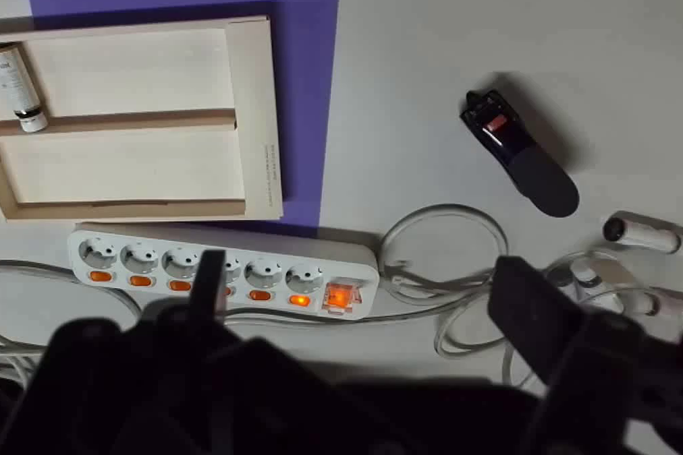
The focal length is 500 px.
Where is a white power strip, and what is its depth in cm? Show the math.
Pixel: (300, 275)
Edge pixels: (69, 251), (377, 284)
Size in the image = sqrt((377 - 69)**2 + (284 - 251)**2) = 310 px
True size ~ 31.2 cm
Depth = focal length * true size / size in the image = 500 * 31.2 / 310 = 50.3 cm
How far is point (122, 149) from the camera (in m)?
0.470
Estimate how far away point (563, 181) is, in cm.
42.7
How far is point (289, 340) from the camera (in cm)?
59.3
